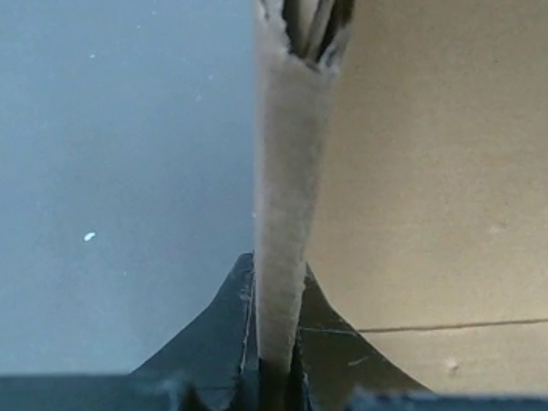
Query: Of the point at (24, 313) and the point at (419, 28), which lies nearer to the camera?
Result: point at (419, 28)
Query: Say which is nearer to the lens: the point at (219, 382) or the point at (517, 32).
Result: point at (219, 382)
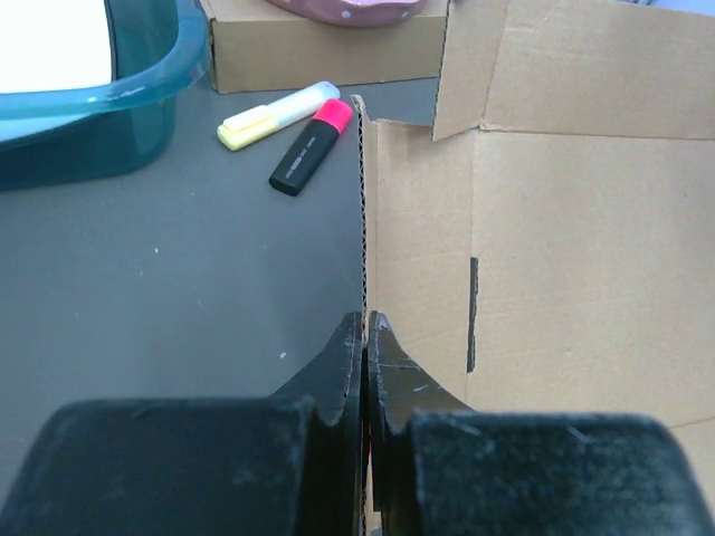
Query: Of the point at (50, 58) and the point at (133, 56), which lies nearer to the camera?
Result: point at (50, 58)
Query: Say which is nearer to the lens: the point at (91, 323) or the point at (296, 241).
Result: point at (91, 323)
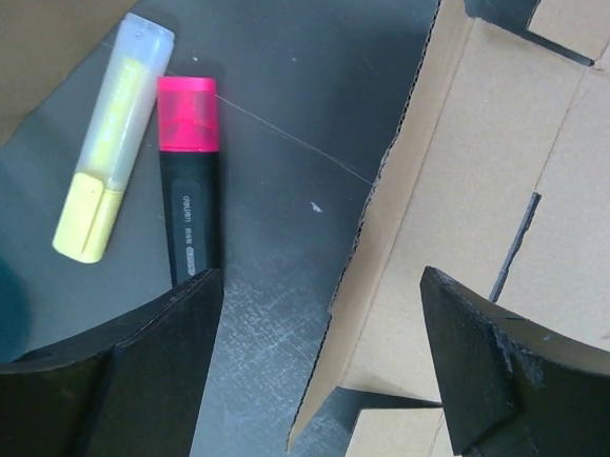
Query: Of the point at (19, 26) and the point at (160, 2), which lies nearer to the camera?
Result: point at (19, 26)
Query: Say which is nearer to the lens: the point at (437, 413) or the point at (500, 83).
Result: point at (500, 83)
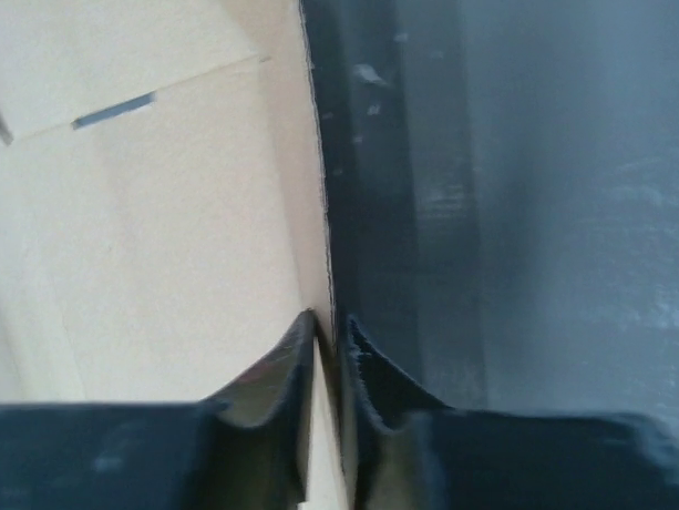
Query: Of the point at (567, 179) and the point at (82, 192), which lies nearer to the camera?
Result: point at (567, 179)
Query: Say which is nearer to the lens: the point at (90, 165) or the point at (510, 253).
Result: point at (510, 253)
